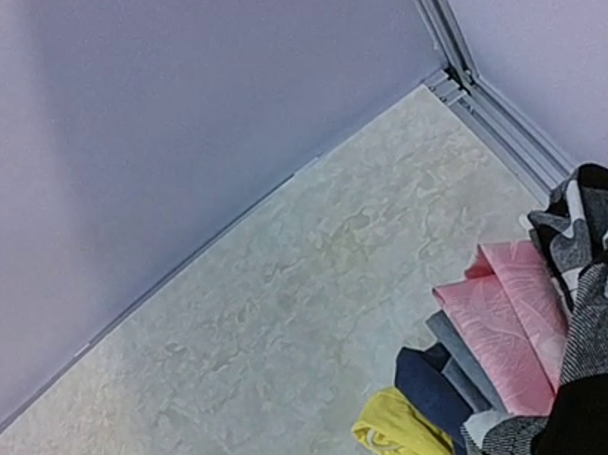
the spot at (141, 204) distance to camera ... 68.7 cm
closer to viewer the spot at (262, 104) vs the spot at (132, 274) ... the spot at (262, 104)
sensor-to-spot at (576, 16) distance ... 33.3 cm
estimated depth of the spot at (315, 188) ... 69.9 cm
